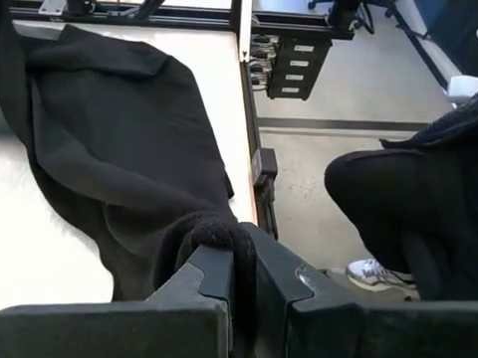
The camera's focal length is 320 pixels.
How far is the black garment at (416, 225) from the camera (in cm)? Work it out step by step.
Physical size ≈ 26.6 cm
Edges: (368, 249), (465, 202)
Apparent size = √((465 − 368)² + (249 − 202)²) = 108 px
Distance from the camera = focal length × physical size ÷ apparent size = 320 × 26.6 ÷ 108 = 78.8 cm
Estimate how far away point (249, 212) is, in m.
0.482
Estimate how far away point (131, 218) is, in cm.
41.7
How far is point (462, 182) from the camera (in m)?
0.689
